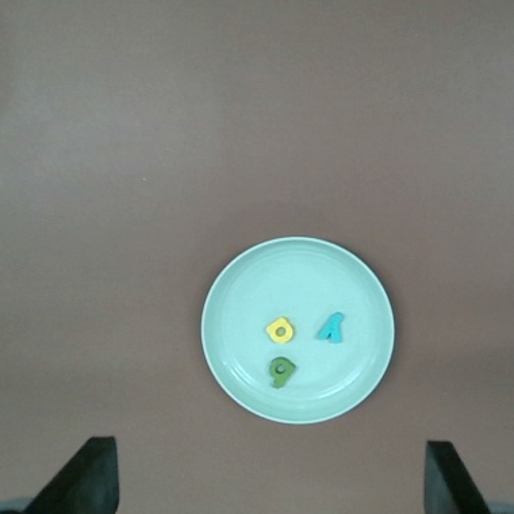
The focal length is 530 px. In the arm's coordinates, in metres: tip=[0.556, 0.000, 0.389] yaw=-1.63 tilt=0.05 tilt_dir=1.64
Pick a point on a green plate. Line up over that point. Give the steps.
Green plate: at (299, 279)
Spot straight below the gripper: (315, 273)
Error right in the image ≈ -0.017 m
Error up in the image ≈ -0.006 m
Image right, in the arm's axes = (cos(yaw), sin(yaw)) = (cos(-1.63), sin(-1.63)) = (-0.059, -0.998)
Image up, in the arm's axes = (-sin(yaw), cos(yaw)) = (0.998, -0.059)
Move = error right × image right + error up × image up = -0.017 × (-0.059, -0.998) + (-0.006) × (0.998, -0.059) = (-0.005, 0.017) m
Target = tip + move = (0.556, 0.000) + (-0.005, 0.017) = (0.551, 0.017) m
Distance to move = √((-0.005)² + 0.017²) = 0.018 m
Lined up already (within 0.02 m)? 0.018 < 0.02, so yes
